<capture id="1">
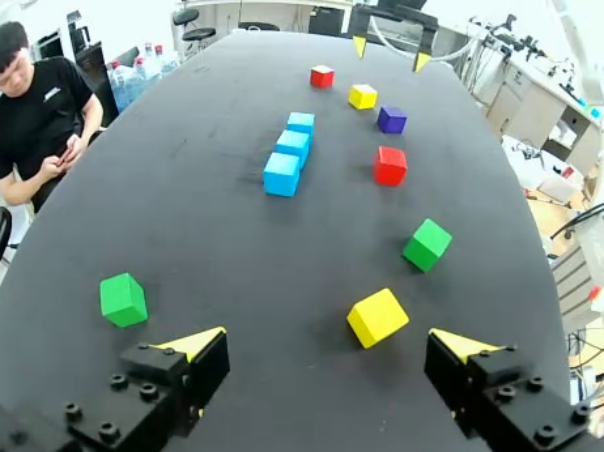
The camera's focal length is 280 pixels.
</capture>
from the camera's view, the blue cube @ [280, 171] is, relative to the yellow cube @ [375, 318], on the left.
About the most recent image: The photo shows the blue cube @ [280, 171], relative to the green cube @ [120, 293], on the right.
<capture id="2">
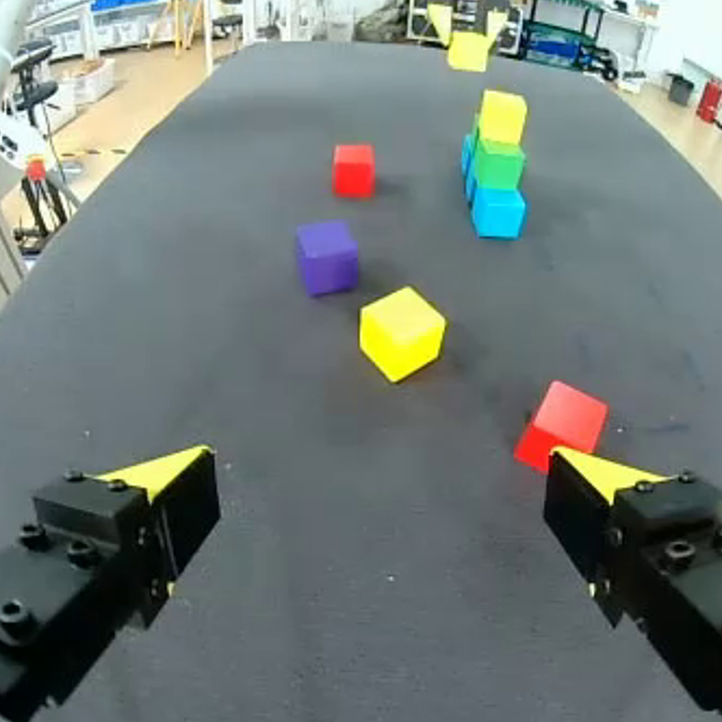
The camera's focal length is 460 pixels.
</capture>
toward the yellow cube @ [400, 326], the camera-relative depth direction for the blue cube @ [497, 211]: closer
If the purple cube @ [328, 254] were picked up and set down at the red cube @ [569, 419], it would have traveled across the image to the right.
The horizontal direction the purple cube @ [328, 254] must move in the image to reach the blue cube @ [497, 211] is right.
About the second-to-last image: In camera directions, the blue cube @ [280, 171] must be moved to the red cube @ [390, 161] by 0.112 meters to the right, 0.019 meters up and 0.030 meters forward.
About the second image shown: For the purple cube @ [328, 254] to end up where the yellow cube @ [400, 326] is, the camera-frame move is 0.040 meters to the right, 0.037 meters down and 0.036 meters back.
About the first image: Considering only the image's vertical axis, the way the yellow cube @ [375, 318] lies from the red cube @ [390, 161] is down.
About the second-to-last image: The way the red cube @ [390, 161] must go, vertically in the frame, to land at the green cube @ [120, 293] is down.
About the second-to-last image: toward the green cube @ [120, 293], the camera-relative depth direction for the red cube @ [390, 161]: closer
